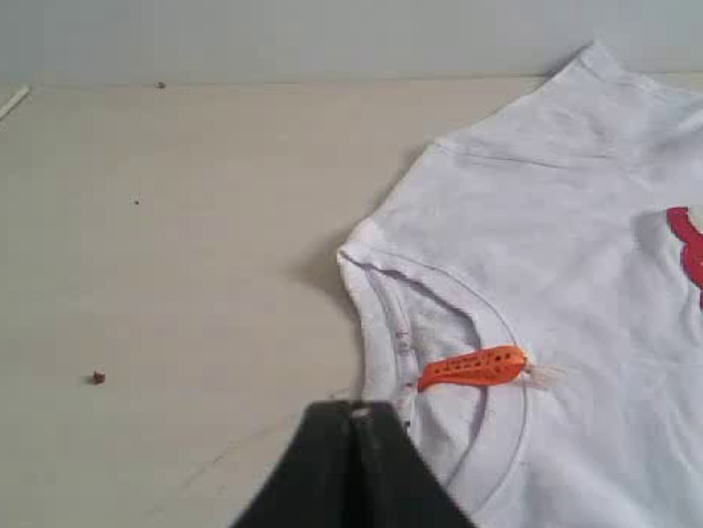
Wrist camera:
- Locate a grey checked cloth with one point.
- I'd need a view that shows the grey checked cloth, and this one doesn't.
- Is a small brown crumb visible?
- Yes.
